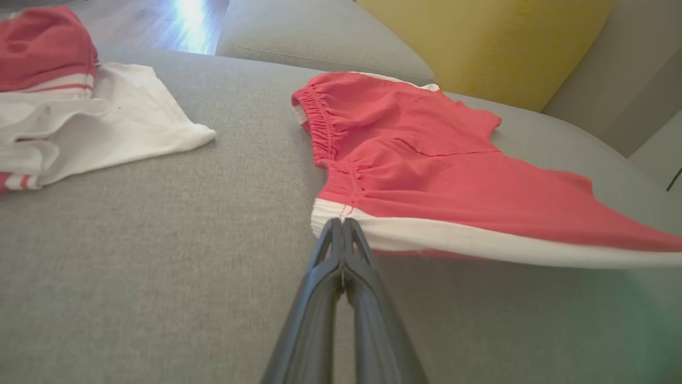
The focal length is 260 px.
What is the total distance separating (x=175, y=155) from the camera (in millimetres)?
203

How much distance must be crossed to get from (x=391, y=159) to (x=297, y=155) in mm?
86

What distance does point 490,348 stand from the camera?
17.4cm

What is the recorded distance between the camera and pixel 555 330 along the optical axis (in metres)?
0.193

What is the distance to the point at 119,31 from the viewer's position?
122.2 cm

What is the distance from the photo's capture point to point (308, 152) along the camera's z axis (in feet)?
0.789

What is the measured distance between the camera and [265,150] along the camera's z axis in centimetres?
23.0

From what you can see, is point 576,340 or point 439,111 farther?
point 439,111

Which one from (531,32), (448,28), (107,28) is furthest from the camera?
(107,28)

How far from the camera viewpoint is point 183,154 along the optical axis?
0.205 m

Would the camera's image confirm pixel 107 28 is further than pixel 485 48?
Yes

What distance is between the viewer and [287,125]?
264 millimetres

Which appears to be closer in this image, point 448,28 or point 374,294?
point 374,294

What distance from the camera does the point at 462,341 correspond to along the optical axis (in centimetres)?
17.2

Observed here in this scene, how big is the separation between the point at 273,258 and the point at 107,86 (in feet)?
0.726

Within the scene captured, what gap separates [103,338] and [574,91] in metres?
1.032

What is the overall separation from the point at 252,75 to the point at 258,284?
28.2 cm

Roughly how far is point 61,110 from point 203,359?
0.189 m

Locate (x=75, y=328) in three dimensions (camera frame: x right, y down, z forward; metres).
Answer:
(-0.135, 0.064, 0.124)

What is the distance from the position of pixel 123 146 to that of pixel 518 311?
0.327 meters

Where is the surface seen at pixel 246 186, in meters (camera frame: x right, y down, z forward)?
(-0.073, -0.013, 0.200)

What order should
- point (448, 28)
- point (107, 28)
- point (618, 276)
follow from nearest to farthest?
point (618, 276)
point (448, 28)
point (107, 28)

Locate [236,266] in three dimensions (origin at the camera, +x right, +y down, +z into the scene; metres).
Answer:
(-0.065, 0.040, 0.162)
